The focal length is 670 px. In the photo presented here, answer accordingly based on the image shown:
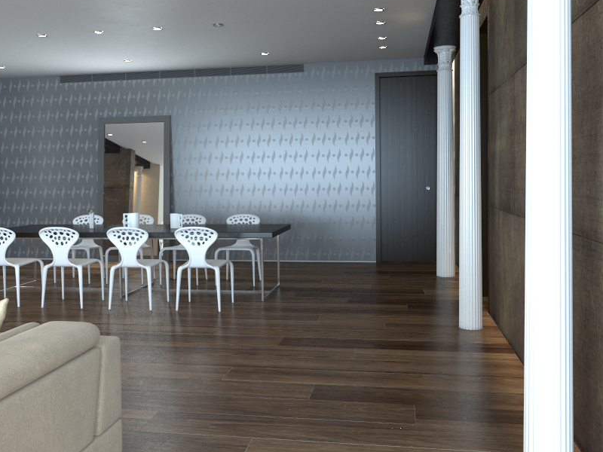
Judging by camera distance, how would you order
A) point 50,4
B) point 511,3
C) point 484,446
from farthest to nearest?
point 50,4, point 511,3, point 484,446

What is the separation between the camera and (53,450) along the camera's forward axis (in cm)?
242

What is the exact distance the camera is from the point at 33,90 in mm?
10654

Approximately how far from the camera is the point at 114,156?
34.3ft

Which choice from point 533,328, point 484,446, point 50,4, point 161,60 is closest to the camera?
point 533,328

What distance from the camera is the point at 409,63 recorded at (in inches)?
386

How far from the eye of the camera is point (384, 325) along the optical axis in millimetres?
5860

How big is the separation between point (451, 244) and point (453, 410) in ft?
16.3

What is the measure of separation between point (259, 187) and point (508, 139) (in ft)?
18.4

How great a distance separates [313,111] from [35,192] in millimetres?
4761

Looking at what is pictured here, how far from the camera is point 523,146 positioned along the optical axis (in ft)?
14.8

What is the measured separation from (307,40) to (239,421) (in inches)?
229

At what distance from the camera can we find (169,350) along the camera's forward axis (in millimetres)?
5025

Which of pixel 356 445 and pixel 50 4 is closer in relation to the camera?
pixel 356 445

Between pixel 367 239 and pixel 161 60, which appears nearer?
pixel 161 60

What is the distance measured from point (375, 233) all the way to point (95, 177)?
4.55 metres

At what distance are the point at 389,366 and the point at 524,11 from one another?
2507 millimetres

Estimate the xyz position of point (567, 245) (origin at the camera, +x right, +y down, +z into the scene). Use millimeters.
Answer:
(1049, 75, 2698)

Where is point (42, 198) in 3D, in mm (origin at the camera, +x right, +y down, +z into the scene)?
(-4250, -450, 10769)

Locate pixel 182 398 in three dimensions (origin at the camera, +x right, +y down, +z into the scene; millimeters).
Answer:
(-699, 1017, 3932)

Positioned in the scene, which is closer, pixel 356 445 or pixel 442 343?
pixel 356 445

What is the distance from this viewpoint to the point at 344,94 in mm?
9960

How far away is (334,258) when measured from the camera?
1016cm
